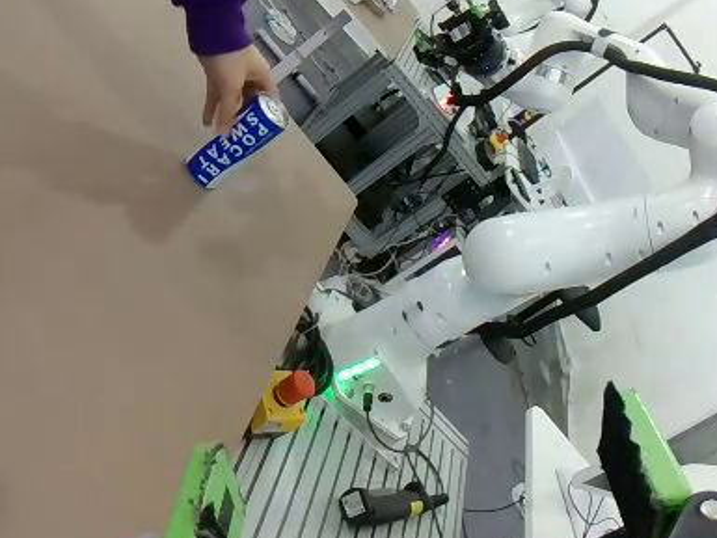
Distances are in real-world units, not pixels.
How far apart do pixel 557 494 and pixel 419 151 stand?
1.826 m

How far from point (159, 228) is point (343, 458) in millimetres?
457

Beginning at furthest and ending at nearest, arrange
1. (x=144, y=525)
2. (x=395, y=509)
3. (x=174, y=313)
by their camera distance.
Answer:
(x=395, y=509) > (x=174, y=313) > (x=144, y=525)

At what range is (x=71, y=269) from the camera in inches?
22.60

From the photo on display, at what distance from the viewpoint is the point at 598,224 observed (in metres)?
0.830

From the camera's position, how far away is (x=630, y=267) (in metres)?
0.837

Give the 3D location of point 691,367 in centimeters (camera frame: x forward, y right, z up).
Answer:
(330.6, 179.0, -53.5)

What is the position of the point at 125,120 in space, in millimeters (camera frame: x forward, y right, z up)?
(743, -272, 173)

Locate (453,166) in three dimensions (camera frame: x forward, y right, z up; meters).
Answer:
(2.663, 0.379, 0.410)

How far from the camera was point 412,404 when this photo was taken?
106.0 cm

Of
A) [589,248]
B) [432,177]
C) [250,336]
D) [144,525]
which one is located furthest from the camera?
[432,177]

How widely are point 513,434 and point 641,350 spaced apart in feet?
3.438

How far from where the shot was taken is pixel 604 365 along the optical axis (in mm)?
3847

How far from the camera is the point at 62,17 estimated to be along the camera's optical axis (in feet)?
2.401

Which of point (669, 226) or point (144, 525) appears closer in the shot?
point (144, 525)

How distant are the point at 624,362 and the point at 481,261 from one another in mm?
3244

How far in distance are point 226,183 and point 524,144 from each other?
2353mm

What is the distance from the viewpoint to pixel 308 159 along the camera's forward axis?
107.4cm

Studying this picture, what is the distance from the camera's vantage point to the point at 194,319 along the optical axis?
67.6 centimetres

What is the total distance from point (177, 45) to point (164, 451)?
24.05 inches

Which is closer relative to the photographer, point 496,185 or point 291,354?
point 291,354

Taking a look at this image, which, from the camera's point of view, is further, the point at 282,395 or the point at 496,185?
the point at 496,185

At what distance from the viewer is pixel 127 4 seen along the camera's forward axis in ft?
2.825
